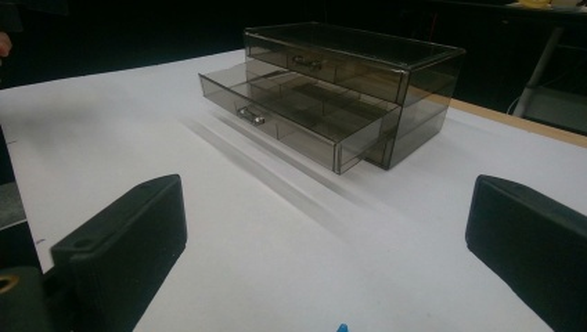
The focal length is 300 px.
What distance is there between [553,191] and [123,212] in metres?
0.366

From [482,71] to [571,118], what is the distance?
46.2 centimetres

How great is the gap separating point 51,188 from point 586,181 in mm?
518

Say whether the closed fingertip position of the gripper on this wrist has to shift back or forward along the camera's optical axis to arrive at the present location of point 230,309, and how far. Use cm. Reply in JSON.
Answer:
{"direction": "forward", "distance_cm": 7.2}

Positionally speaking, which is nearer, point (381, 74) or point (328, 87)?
point (381, 74)

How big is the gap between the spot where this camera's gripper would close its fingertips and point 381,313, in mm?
120

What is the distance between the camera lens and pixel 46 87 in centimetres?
48.3

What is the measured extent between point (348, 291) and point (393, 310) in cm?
3.0

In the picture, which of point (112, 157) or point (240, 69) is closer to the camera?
point (112, 157)

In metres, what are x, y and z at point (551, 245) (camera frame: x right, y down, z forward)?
(0.057, 0.017, 0.065)

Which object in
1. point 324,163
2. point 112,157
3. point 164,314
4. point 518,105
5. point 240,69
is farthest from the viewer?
point 518,105

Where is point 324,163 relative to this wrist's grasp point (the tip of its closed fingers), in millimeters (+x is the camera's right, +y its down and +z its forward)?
(18, -8, 149)

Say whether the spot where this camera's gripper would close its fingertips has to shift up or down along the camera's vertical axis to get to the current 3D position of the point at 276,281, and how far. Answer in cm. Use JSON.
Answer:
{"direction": "down", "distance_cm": 7.1}

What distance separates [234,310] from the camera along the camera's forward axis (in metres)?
0.183

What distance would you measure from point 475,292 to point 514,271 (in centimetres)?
15.1

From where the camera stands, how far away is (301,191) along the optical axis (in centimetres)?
28.2

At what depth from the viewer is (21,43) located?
19.52 inches

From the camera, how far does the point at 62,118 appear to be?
39.4 centimetres

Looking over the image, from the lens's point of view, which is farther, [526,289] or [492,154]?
[492,154]

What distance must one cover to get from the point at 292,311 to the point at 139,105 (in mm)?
383

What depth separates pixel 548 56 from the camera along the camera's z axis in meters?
1.312

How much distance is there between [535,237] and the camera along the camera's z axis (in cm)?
6.9

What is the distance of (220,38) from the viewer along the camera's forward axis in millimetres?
738

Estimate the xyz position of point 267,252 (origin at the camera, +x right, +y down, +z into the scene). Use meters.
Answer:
(-0.019, 0.064, 0.221)

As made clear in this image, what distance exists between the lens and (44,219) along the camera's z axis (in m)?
0.241

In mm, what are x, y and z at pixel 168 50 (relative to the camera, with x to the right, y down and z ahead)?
(-275, -254, 659)

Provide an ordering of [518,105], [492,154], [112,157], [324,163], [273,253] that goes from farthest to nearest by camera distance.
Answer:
[518,105] > [492,154] > [112,157] > [324,163] > [273,253]
